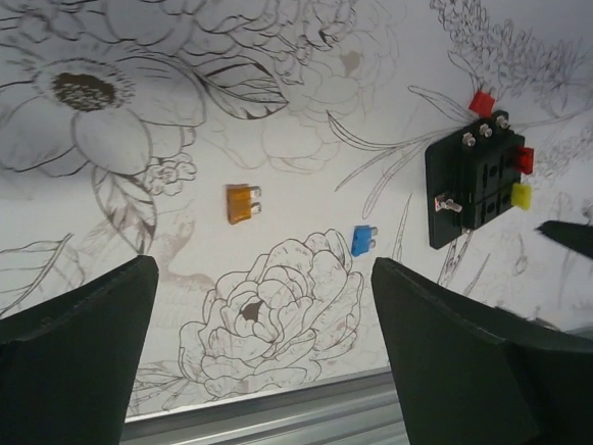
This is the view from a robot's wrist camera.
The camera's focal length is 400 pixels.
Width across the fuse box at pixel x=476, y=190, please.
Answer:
~72 mm
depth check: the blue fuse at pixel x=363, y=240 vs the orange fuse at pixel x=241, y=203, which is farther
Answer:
The blue fuse
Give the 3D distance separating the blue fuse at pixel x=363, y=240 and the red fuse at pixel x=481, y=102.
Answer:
~117 mm
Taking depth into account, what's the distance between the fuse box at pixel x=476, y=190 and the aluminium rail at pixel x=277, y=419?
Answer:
~223 mm
